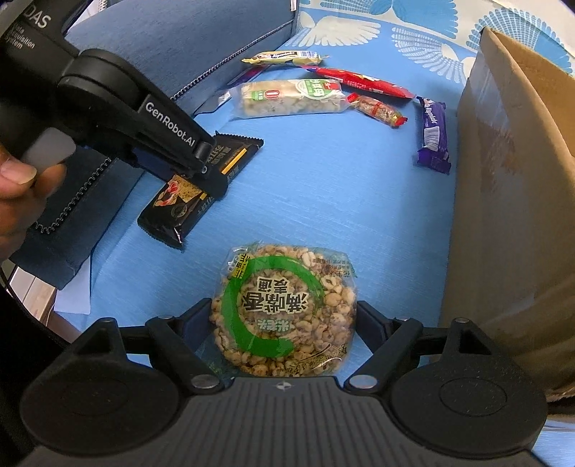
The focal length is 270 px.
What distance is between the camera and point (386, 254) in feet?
0.614

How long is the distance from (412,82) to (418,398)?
399mm

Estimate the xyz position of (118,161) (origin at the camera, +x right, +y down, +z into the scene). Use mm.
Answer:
(-160, -75, 211)

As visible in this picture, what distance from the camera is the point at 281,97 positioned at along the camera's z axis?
0.250m

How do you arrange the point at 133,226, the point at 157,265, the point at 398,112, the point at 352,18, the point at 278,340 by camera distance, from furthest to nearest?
the point at 352,18 > the point at 398,112 > the point at 133,226 > the point at 157,265 > the point at 278,340

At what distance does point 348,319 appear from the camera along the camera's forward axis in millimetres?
116

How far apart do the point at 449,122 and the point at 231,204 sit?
0.890ft

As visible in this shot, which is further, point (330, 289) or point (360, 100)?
point (360, 100)

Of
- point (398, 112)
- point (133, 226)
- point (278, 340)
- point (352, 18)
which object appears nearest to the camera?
point (278, 340)

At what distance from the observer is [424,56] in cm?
34.9

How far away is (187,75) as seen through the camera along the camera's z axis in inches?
10.08

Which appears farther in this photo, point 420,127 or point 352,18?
point 352,18

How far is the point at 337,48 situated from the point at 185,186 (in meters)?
0.373

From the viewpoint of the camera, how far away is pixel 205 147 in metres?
0.133

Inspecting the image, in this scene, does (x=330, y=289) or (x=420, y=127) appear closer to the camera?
(x=330, y=289)

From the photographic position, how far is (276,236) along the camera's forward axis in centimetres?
20.1

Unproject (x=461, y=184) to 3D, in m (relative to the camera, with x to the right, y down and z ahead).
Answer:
(0.154, -0.049, 0.195)

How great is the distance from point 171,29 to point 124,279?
0.865ft

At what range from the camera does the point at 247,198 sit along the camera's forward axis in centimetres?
22.1

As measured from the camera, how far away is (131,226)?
0.219 m

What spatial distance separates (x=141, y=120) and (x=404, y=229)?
0.623 ft

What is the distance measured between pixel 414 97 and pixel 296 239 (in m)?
0.257

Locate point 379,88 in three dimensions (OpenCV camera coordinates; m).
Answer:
(0.108, -0.176, 0.262)
